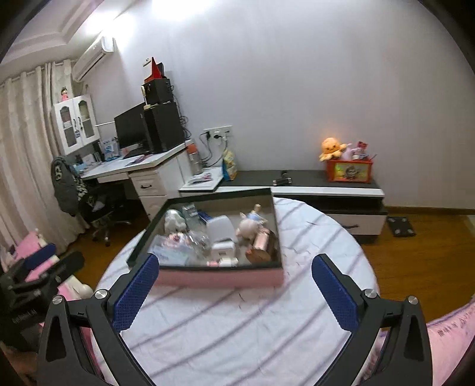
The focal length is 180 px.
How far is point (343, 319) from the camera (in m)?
0.062
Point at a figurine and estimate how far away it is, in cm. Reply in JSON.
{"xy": [175, 223], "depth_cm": 40.8}
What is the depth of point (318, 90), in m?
1.008
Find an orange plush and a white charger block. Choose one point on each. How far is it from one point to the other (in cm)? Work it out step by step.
Orange plush: at (332, 149), depth ≈ 105.5 cm
White charger block: at (221, 249), depth ≈ 31.2 cm
Difference in the image plane ≈ 80.5 cm
Depth difference = 105.5 - 31.2 = 74.3 cm
Distance = √(difference in the image plane² + depth difference²) = √(80.5² + 74.3²) = 109.5 cm
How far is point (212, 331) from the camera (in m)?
0.219
